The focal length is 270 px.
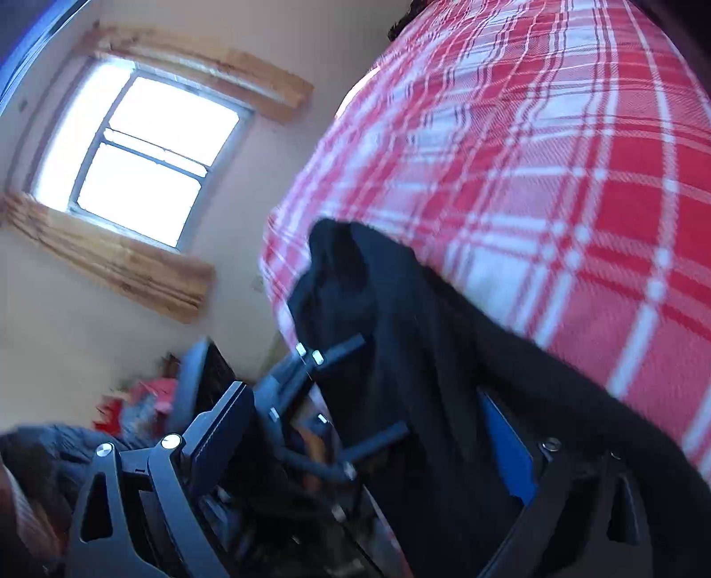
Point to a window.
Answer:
(137,151)

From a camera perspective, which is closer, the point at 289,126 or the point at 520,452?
the point at 520,452

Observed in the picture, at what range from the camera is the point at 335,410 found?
176mm

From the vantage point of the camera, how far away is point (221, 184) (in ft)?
4.127

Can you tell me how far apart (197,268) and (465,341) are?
5.165 ft

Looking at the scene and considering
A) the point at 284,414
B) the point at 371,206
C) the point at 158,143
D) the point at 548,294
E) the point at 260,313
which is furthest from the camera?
the point at 260,313

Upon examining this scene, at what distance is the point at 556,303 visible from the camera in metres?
0.096

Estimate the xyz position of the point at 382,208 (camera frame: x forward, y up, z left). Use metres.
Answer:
(0.242, 0.090, -0.023)

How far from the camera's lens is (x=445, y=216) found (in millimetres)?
174

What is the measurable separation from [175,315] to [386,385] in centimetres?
167.3

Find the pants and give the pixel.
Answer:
(400, 356)

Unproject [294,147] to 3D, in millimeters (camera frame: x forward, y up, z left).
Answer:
(1313, 882, 353)

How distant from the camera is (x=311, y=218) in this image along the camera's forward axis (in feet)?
1.304

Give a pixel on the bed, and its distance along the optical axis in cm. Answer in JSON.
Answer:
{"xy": [518, 193], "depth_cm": 12.6}

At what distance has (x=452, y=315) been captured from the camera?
0.128m

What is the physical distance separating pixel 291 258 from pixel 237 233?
47.00 inches

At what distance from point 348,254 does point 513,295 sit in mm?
135

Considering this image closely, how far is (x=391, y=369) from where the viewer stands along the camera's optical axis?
0.150 metres

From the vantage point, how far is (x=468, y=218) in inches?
6.12

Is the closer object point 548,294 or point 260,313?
point 548,294
